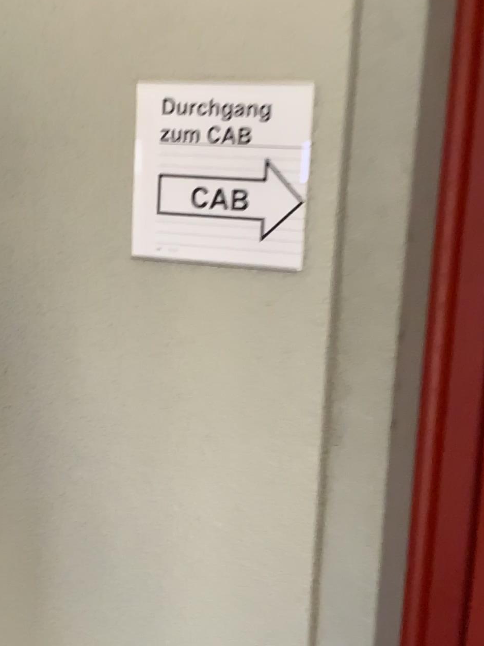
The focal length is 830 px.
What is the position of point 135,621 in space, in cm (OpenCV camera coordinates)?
(-14, 39, 108)

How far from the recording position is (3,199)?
1.04 m

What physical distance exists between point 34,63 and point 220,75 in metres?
0.24

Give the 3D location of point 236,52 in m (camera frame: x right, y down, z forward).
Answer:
(-0.01, -0.31, 0.94)

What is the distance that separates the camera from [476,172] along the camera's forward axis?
3.15ft

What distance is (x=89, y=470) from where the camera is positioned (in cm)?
106

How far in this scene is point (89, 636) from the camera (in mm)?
1101

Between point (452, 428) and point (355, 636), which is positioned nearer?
point (355, 636)

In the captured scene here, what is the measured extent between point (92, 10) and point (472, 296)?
561mm

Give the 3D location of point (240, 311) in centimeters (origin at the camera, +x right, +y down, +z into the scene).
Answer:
(0, -1, 98)

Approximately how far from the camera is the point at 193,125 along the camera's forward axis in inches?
37.9

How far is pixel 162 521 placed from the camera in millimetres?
1047

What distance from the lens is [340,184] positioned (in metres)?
0.93

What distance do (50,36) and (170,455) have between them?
53 cm

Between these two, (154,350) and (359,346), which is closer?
(359,346)

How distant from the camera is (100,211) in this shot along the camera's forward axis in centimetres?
101

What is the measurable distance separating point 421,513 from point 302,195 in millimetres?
415

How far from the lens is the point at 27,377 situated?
107 cm

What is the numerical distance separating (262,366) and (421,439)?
21 cm

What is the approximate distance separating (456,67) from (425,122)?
14 cm
